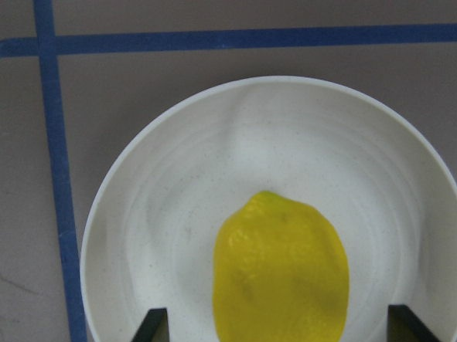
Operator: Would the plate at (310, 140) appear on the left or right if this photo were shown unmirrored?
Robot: Right
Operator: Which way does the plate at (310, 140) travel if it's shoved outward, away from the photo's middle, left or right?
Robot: Right
